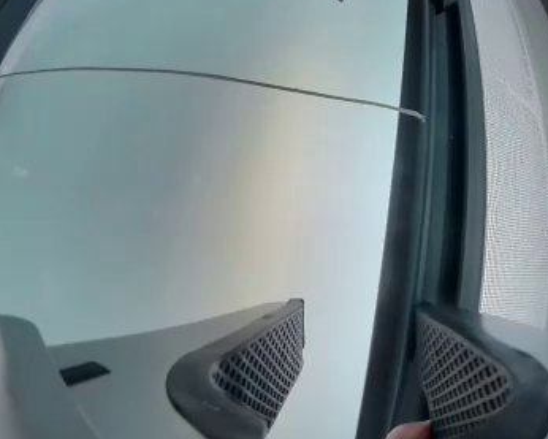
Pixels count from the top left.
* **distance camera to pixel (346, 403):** 0.156 m
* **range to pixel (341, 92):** 0.173 m
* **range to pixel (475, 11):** 0.159 m
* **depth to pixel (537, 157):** 0.140 m
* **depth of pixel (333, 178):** 0.169 m
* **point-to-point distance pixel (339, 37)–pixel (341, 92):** 0.063 m
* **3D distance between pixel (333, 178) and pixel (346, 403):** 0.171 m
